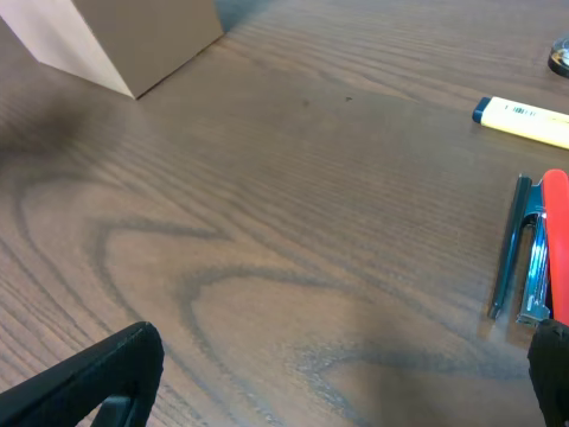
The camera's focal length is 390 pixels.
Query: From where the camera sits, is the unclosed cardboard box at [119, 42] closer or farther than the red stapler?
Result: farther
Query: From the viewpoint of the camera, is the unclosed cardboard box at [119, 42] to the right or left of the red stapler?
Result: left
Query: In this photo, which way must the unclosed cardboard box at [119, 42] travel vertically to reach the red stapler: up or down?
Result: down
